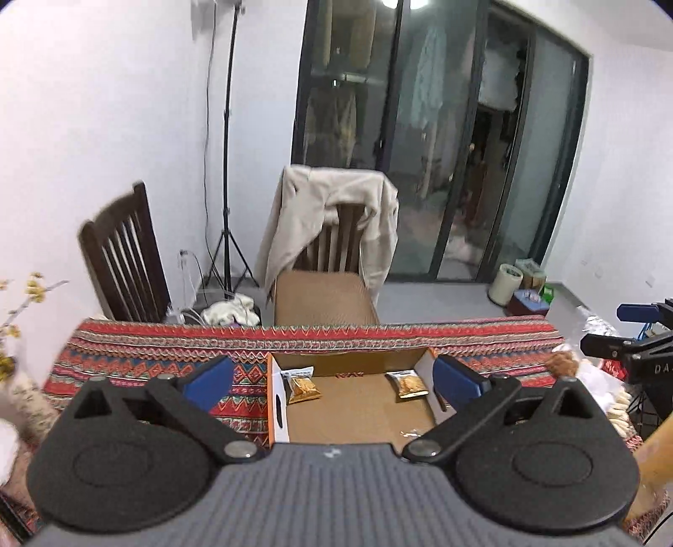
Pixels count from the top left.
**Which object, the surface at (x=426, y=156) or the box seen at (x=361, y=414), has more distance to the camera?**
surface at (x=426, y=156)

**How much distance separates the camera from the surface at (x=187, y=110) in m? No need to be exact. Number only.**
1.2

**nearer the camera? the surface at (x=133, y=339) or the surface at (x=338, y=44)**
surface at (x=133, y=339)

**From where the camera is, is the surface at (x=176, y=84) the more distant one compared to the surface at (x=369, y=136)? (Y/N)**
N

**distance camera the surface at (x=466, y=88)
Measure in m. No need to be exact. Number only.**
1.8

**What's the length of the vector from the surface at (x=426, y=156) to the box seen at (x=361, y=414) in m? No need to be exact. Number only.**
1.9

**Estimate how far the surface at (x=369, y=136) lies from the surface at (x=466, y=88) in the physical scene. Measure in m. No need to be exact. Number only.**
0.8

